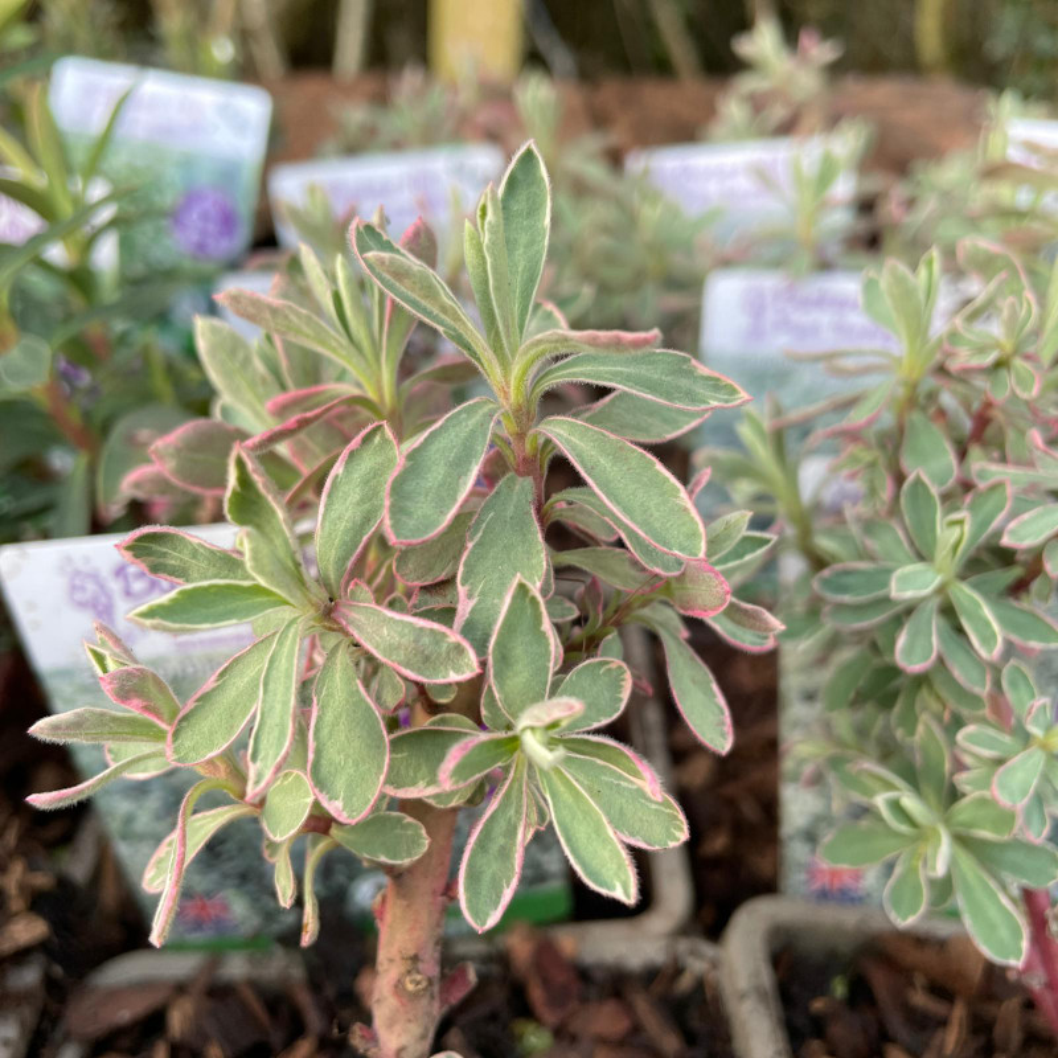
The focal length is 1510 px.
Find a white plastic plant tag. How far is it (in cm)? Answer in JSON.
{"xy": [388, 185], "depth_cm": 47.0}
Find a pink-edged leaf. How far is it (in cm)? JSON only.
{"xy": [275, 710], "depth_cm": 24.0}
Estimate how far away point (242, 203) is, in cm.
47.7
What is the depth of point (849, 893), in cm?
35.3
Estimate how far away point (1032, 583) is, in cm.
30.5
